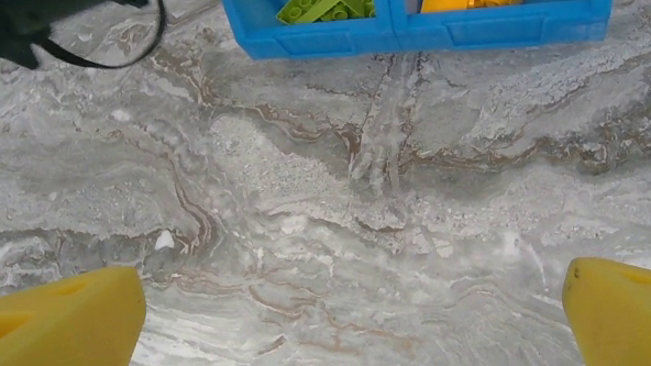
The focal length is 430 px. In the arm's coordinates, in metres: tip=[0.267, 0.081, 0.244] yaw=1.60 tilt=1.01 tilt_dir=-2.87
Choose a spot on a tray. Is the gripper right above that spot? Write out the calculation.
Tray: pixel (489, 26)
Where the gripper would land: (477, 335)
Gap right in the image: about 0.047 m
Gap up in the image: about 0.206 m
Image right, in the arm's axes = (cos(yaw), sin(yaw)) = (cos(1.60), sin(1.60)) = (-0.029, 1.000)
Image up, in the arm's axes = (-sin(yaw), cos(yaw)) = (-1.000, -0.029)
Move = gap right * image right + gap up * image up = 0.047 * (-0.029, 1.000) + 0.206 * (-1.000, -0.029) = (-0.207, 0.041) m
Target = tip + move = (0.267, 0.081) + (-0.207, 0.041) = (0.060, 0.122) m
Length of the move = sqrt((-0.207)^2 + 0.041^2) = 0.211 m
Lined up (within 0.02 m)? 0.211 >= 0.02, so no
